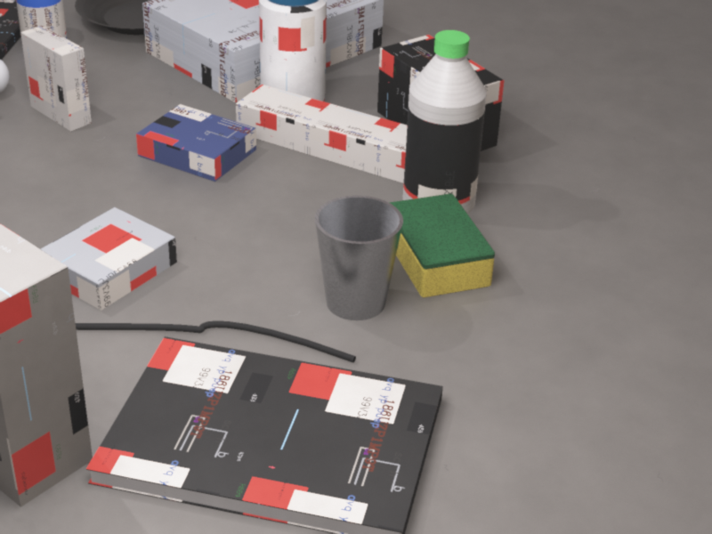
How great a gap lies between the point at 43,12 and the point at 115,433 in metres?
0.655

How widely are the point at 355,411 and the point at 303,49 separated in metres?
0.483

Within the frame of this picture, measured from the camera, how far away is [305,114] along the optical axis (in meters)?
1.226

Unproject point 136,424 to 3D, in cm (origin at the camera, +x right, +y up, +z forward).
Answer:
(-15.8, -11.3, 88.1)

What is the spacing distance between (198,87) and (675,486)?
0.713 metres

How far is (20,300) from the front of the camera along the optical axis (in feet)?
2.469

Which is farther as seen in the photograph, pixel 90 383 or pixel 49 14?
pixel 49 14

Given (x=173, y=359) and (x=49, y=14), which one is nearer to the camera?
(x=173, y=359)

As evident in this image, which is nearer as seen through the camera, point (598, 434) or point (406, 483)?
point (406, 483)

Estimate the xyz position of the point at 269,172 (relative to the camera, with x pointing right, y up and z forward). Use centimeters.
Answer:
(-8.5, 9.3, 120.1)

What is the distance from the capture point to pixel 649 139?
4.194 feet

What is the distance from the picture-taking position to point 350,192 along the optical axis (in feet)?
3.853

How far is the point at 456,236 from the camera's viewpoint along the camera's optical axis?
105.3 centimetres

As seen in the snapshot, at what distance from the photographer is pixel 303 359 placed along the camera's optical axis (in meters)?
0.969

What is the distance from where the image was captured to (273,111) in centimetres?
122.9

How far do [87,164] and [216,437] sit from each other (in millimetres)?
431

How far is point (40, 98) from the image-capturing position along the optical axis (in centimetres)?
127.1
